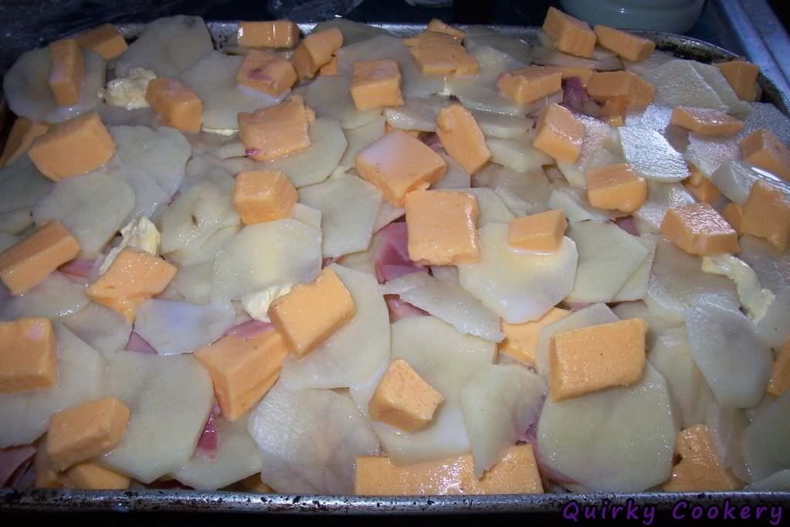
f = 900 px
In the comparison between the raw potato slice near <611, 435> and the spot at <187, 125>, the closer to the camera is the raw potato slice near <611, 435>.
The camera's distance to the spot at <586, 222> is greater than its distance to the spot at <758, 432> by 5.4 cm.
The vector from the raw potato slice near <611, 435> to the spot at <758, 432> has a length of 5.9 cm.
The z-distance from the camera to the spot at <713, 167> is 43.3 cm.
